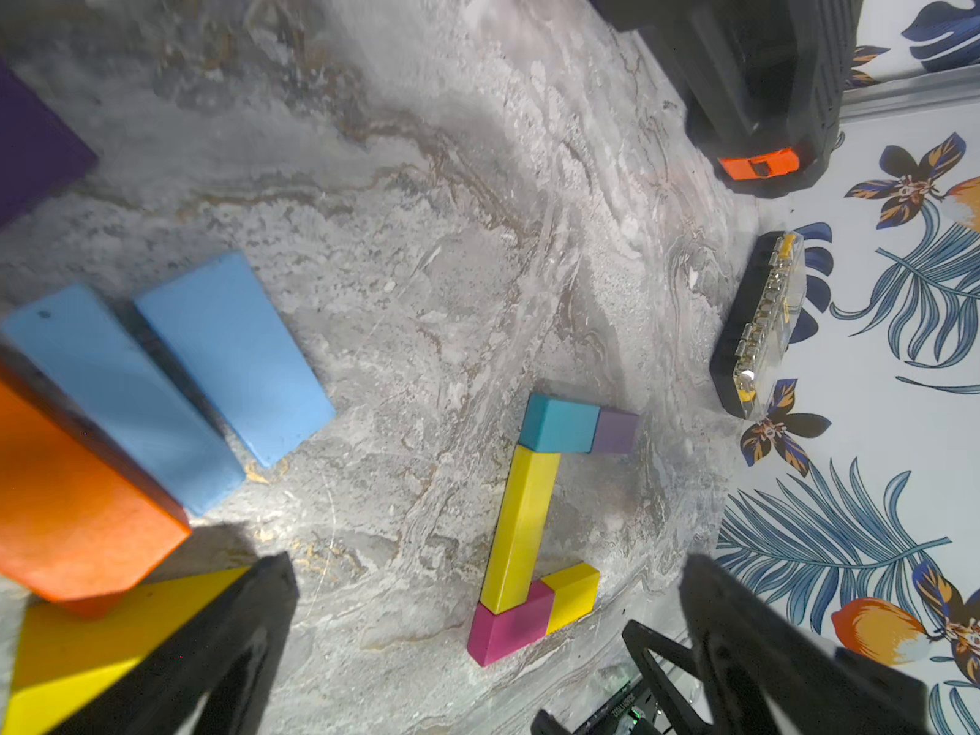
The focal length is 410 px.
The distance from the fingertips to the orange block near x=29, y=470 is twelve centimetres.
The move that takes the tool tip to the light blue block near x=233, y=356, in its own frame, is eight centimetres to the left, three centimetres up and five centimetres forward.
